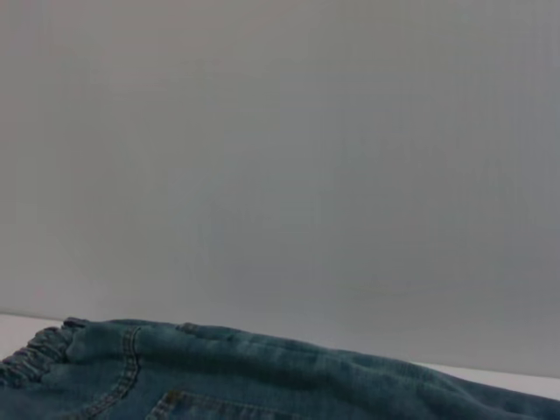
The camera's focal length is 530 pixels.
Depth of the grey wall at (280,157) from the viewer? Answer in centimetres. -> The grey wall at (280,157) sits about 38.3 centimetres away.
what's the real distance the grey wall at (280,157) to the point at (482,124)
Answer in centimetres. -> About 13.7 centimetres apart.
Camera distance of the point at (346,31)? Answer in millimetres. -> I'd say 340 millimetres.
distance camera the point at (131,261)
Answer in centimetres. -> 46.2 centimetres or so.
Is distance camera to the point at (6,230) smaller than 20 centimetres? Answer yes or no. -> No.
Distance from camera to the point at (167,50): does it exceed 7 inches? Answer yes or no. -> Yes.
